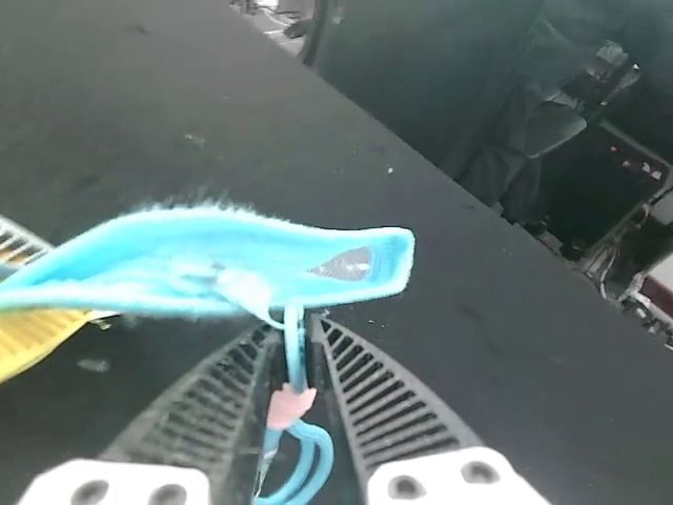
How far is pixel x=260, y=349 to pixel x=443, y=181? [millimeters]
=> 373 mm
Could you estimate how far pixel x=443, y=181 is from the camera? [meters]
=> 0.46 m
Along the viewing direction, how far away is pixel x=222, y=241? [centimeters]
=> 14 cm
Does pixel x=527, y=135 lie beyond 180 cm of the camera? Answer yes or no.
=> no
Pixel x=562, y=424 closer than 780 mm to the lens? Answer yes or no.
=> yes
